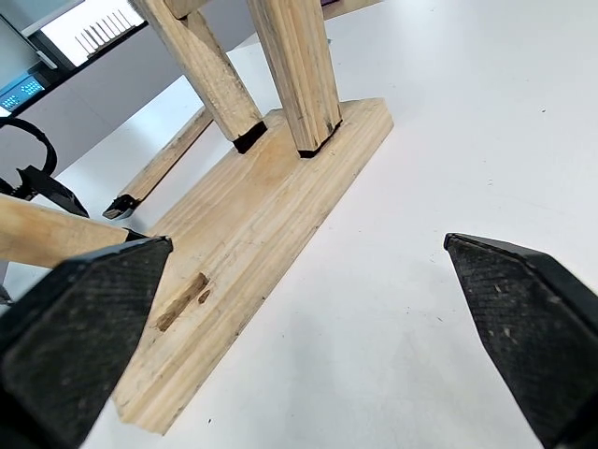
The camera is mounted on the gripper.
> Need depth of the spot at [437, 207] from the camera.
It's roughly 154 millimeters from the lens.
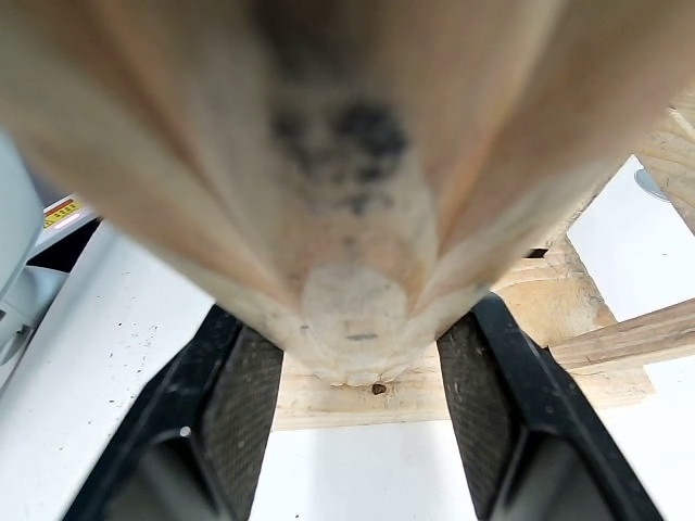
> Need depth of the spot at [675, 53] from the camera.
It's roughly 36 millimeters from the lens.
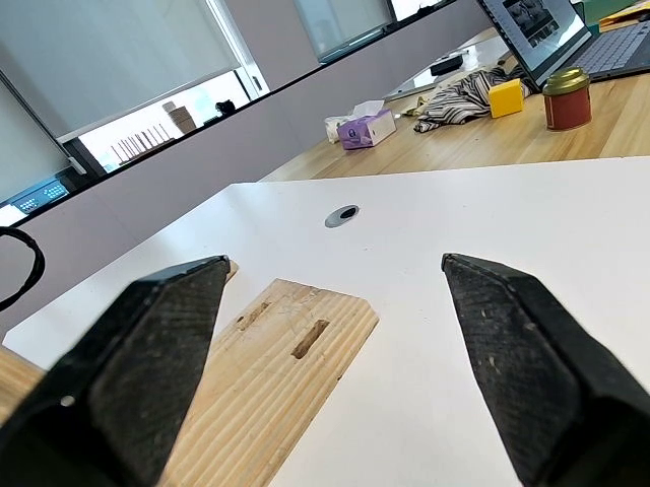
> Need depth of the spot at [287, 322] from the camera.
It's roughly 276 millimeters from the lens.
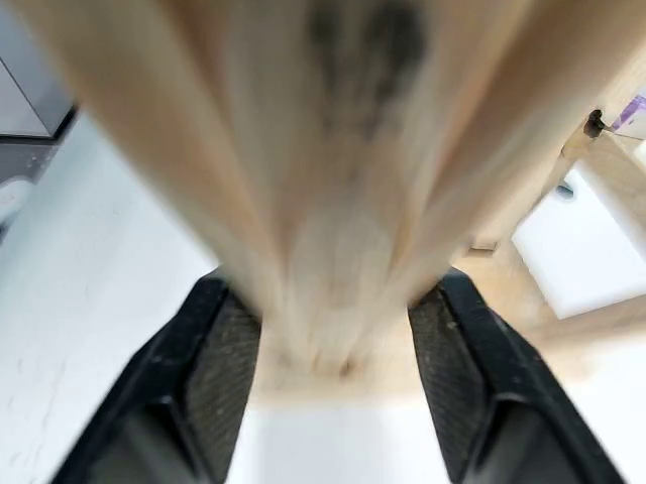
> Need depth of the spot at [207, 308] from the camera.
It's roughly 64 millimeters from the lens.
